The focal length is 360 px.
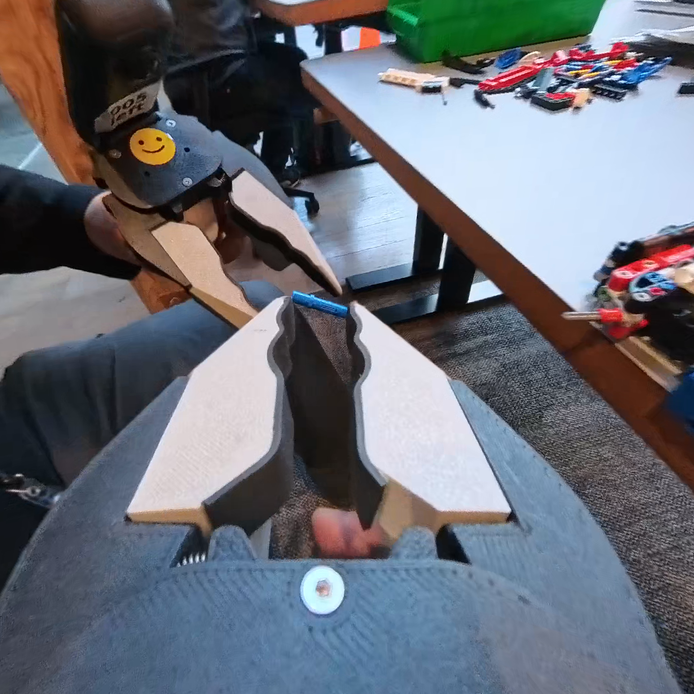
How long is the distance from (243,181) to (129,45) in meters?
0.093

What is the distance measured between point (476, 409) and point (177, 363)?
313 millimetres

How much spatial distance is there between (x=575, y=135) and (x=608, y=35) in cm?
40.7

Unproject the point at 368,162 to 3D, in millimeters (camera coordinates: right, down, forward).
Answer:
(105, -996, 1945)

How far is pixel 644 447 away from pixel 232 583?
105.8cm

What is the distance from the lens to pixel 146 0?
0.458ft

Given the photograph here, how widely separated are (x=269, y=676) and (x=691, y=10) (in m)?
0.996

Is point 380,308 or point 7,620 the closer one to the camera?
point 7,620

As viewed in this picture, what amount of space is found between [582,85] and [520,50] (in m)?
0.181

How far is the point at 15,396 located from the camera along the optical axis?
0.299 m

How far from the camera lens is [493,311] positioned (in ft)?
3.788

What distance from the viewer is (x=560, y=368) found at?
1.000 metres

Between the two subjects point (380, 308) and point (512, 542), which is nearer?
point (512, 542)

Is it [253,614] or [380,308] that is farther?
[380,308]

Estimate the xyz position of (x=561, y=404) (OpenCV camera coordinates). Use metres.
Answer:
(0.521, 0.139, 0.932)

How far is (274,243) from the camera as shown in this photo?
23.9cm

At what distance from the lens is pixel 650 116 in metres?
0.364

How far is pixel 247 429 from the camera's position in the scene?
0.078 meters

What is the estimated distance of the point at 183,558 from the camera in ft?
0.186

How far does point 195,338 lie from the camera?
0.352m

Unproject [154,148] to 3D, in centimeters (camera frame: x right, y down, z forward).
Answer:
(-11.7, -12.1, 20.8)
